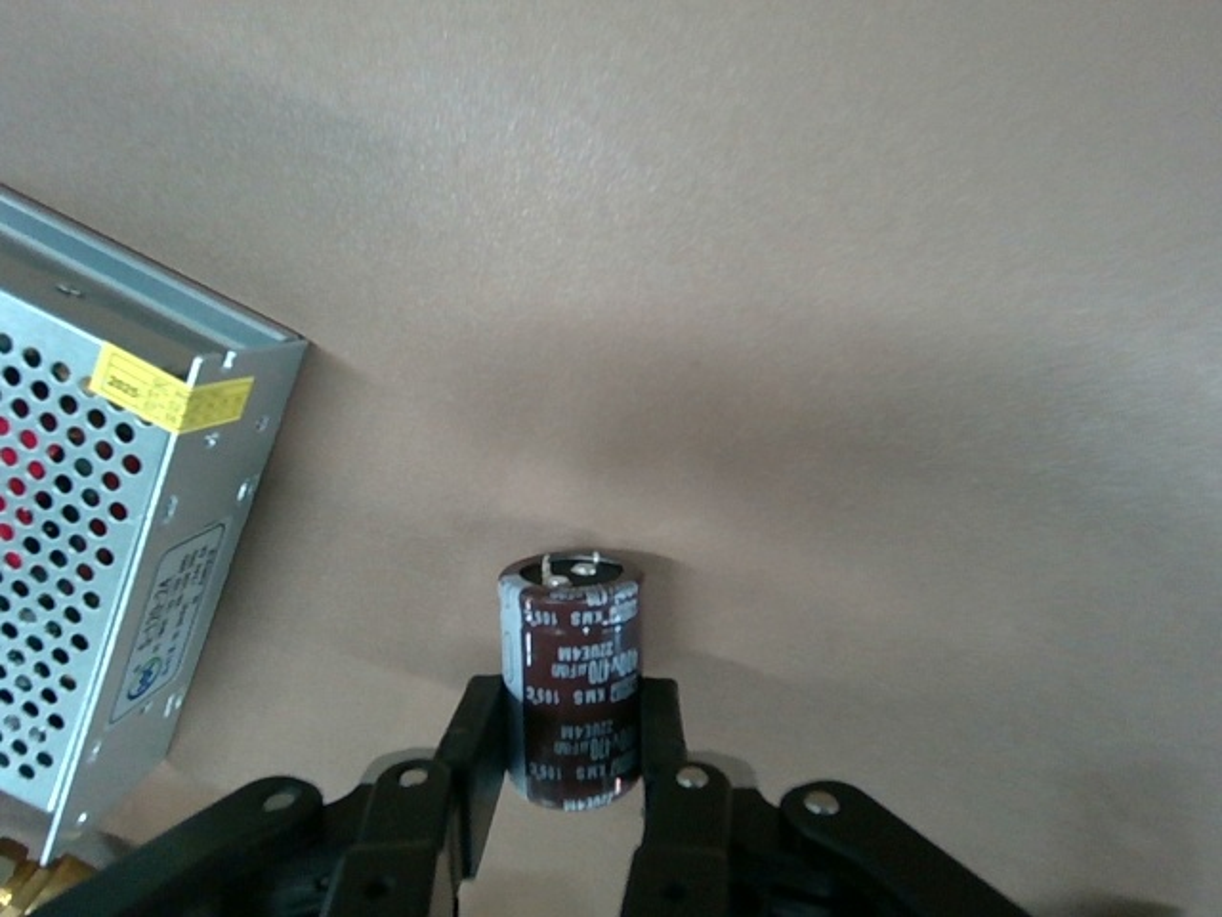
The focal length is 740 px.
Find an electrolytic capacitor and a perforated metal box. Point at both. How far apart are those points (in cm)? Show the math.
Electrolytic capacitor: at (573, 669), depth ≈ 14.2 cm
Perforated metal box: at (115, 574), depth ≈ 14.8 cm
Difference across the image ≈ 9.5 cm
Depth difference = 14.8 - 14.2 = 0.6 cm
Distance = √(difference across the image² + depth difference²) = √(9.5² + 0.6²) = 9.5 cm
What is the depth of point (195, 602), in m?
0.177
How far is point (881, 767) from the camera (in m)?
0.177
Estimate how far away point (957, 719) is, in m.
0.172
